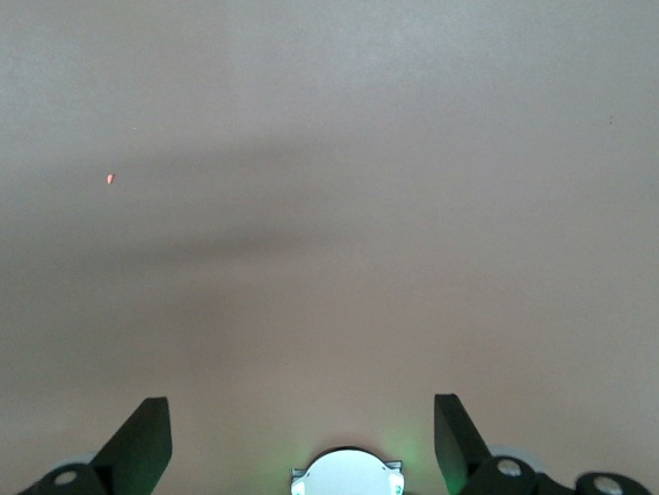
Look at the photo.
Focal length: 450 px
front-most of the point at 513,475, the point at 469,338 - The point at 513,475.
range delta the point at 429,401 minus the point at 444,50 - 18.2 centimetres.
line length the point at 429,401 to the point at 287,332 - 25.7 centimetres.
distance between the point at 644,169 and the point at 469,338 - 33.3 centimetres.
camera range to the point at 644,169 - 58.9 centimetres.
dist the point at 444,50 to the point at 658,85 - 27.6 centimetres.
